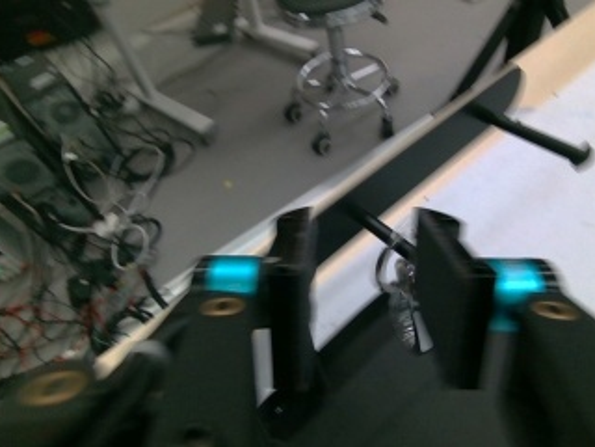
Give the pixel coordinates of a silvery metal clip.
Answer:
(400, 284)

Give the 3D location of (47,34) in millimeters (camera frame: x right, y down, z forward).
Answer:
(-1253, -950, 2108)

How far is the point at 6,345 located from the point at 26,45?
5.330 feet

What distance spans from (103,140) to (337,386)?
1.421 meters

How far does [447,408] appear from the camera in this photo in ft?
0.843

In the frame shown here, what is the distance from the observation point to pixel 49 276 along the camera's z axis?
4.437 ft

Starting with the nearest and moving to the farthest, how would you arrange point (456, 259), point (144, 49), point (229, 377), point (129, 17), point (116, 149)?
point (229, 377)
point (456, 259)
point (116, 149)
point (129, 17)
point (144, 49)

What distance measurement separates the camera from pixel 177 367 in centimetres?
5.8

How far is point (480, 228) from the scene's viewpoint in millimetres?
331

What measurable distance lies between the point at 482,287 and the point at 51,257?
157.6cm

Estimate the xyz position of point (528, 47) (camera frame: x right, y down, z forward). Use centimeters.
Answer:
(75.4, -57.3, 125.6)

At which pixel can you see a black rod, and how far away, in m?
(369, 224), 0.132 m

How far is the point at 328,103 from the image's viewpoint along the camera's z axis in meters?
1.560

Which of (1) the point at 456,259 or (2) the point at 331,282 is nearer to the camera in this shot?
(1) the point at 456,259

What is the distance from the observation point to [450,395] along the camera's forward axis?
0.261m

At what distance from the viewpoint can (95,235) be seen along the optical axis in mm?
1361

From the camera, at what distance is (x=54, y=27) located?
2.087 meters

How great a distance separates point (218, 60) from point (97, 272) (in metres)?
1.170

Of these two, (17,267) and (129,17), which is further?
(129,17)
